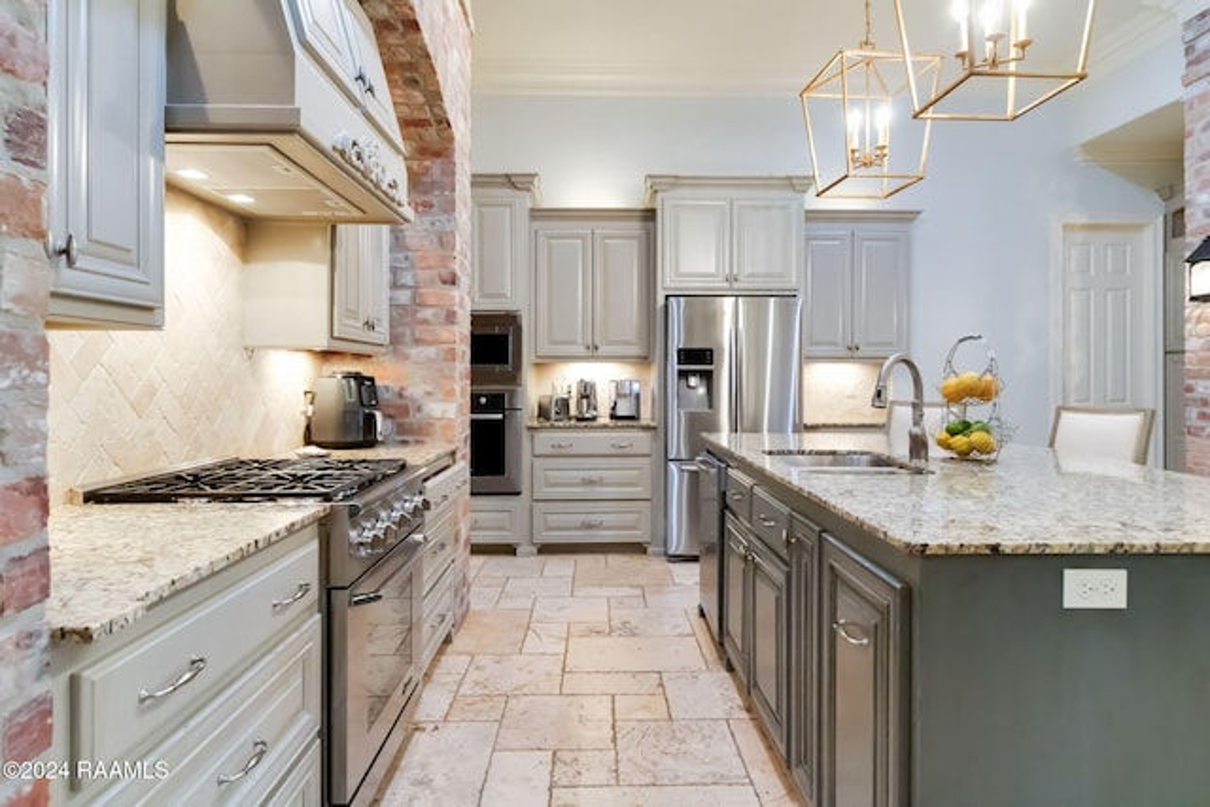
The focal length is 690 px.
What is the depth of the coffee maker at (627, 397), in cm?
516.8
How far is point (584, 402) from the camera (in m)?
5.180
